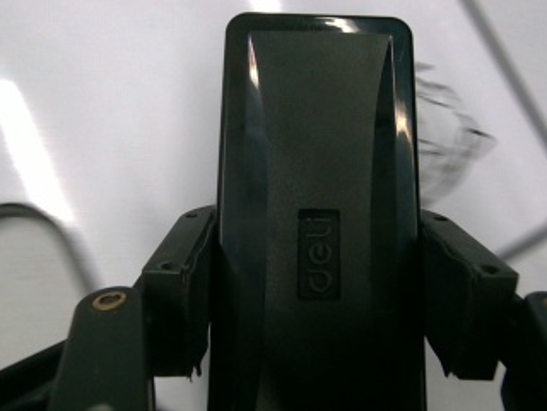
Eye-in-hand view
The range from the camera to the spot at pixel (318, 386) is 0.070 metres.
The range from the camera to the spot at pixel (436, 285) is 0.071 metres.
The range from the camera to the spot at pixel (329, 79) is 0.084 metres.
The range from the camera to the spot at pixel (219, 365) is 0.073 metres.
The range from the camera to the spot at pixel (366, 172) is 0.079 metres.
